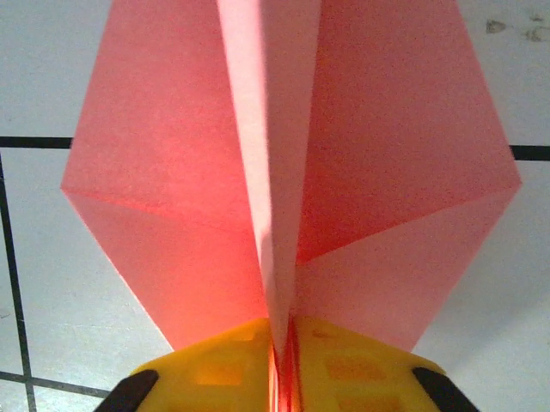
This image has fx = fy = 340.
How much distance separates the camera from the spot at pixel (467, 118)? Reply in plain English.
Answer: The picture puts the spot at pixel (467, 118) at a depth of 0.084 m.
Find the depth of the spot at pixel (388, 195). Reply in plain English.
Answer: As far as I can tell, the spot at pixel (388, 195) is 0.089 m from the camera.
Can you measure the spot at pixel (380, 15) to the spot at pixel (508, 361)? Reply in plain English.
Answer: The distance from the spot at pixel (380, 15) to the spot at pixel (508, 361) is 0.107 m.
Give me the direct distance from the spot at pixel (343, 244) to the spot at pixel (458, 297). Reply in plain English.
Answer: In the real scene, the spot at pixel (343, 244) and the spot at pixel (458, 297) are separated by 0.042 m, point to point.
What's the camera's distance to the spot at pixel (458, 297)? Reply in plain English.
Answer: The distance between the lens and the spot at pixel (458, 297) is 0.102 m.
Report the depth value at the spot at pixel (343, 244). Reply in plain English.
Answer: The depth at the spot at pixel (343, 244) is 0.091 m.
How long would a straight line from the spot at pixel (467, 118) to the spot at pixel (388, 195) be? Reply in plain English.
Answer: The distance of the spot at pixel (467, 118) from the spot at pixel (388, 195) is about 0.027 m.
